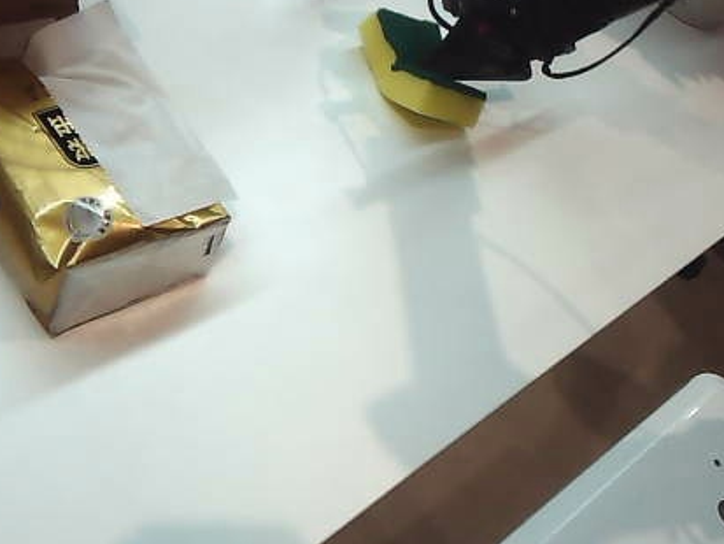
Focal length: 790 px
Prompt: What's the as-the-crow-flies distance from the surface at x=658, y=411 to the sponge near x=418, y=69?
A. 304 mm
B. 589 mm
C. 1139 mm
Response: A

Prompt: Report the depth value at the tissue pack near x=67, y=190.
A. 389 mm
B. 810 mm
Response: A

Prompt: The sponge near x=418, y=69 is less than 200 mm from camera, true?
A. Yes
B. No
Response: B

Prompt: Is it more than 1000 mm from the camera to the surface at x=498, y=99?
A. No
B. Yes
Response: A

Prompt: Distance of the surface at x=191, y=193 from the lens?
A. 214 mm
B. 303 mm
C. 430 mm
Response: C

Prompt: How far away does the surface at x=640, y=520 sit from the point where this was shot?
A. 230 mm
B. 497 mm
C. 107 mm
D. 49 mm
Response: B

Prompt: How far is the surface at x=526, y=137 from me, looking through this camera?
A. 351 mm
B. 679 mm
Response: B

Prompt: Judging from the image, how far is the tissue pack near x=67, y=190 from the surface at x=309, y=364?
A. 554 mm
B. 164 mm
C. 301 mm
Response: B

